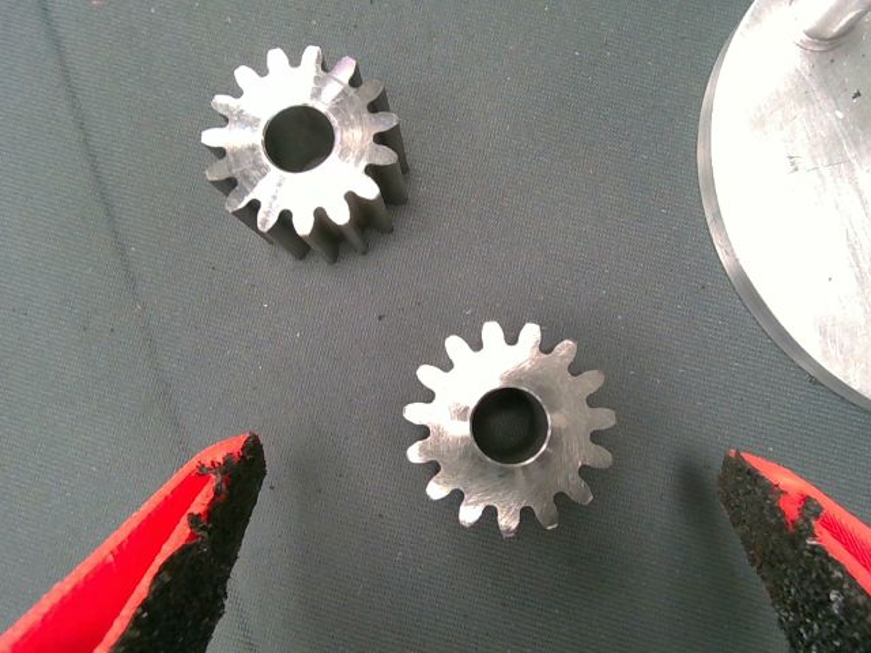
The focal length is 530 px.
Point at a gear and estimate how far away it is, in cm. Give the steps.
Pixel: (491, 479)
Opposite edges: (506, 536), (512, 345)
Apparent span = sqrt((512 - 506)**2 + (536 - 345)**2) = 191 px
Actual span ~ 3.6 cm
Distance = focal length * actual span / apparent span = 530 * 3.6 / 191 = 10.0 cm
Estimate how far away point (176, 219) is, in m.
0.129
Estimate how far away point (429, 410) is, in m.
0.101
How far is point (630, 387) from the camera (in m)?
0.124
